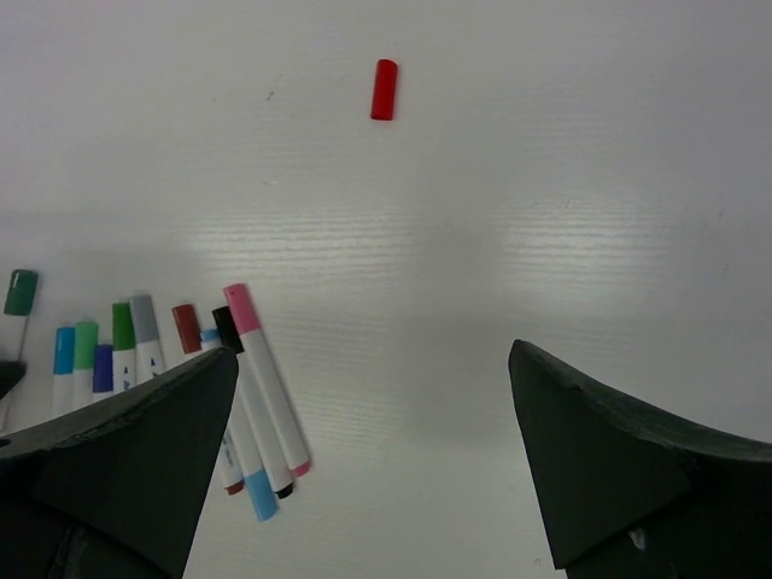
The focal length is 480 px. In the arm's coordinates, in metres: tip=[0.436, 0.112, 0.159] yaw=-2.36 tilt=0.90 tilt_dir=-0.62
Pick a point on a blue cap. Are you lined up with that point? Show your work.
Blue cap: pixel (65, 334)
Where the gripper would land if lowered straight down: (426, 328)
Gap right in the image ≈ -0.237 m
Gap up in the image ≈ -0.003 m
Image right, in the arm's axes = (cos(yaw), sin(yaw)) = (cos(-2.36), sin(-2.36)) = (-0.710, -0.704)
Image up, in the arm's axes = (-sin(yaw), cos(yaw)) = (0.704, -0.710)
Move = gap right · image right + gap up · image up = -0.237 · (-0.710, -0.704) + (-0.003) · (0.704, -0.710) = (0.166, 0.169) m
Target = tip + move = (0.436, 0.112) + (0.166, 0.169) = (0.602, 0.281) m
Distance to move = √(0.166² + 0.169²) = 0.237 m
Lined up (within 0.02 m)? 0.237 ≥ 0.02, so no
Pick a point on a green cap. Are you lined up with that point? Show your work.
Green cap: pixel (19, 298)
Where the gripper would land if lowered straight down: (426, 328)
Gap right in the image ≈ -0.272 m
Gap up in the image ≈ 0.022 m
Image right, in the arm's axes = (cos(yaw), sin(yaw)) = (cos(-2.36), sin(-2.36)) = (-0.710, -0.704)
Image up, in the arm's axes = (-sin(yaw), cos(yaw)) = (0.704, -0.710)
Move = gap right · image right + gap up · image up = -0.272 · (-0.710, -0.704) + 0.022 · (0.704, -0.710) = (0.209, 0.176) m
Target = tip + move = (0.436, 0.112) + (0.209, 0.176) = (0.645, 0.288) m
Distance to move = √(0.209² + 0.176²) = 0.273 m
Lined up (within 0.02 m)? 0.273 ≥ 0.02, so no
